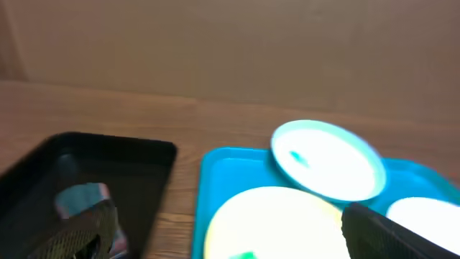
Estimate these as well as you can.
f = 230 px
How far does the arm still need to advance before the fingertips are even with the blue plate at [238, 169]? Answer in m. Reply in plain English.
The approach-axis offset between the TCP and the blue plate at [238, 169] is 0.242 meters.

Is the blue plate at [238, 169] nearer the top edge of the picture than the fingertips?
Yes.

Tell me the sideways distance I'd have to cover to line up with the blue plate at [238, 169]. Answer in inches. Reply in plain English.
With respect to the gripper tips, the lateral displacement of the blue plate at [238, 169] is 0.5 inches right.

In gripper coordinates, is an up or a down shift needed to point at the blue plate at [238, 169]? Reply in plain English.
To aim directly at the blue plate at [238, 169], the end effector must shift, in its own frame, down.

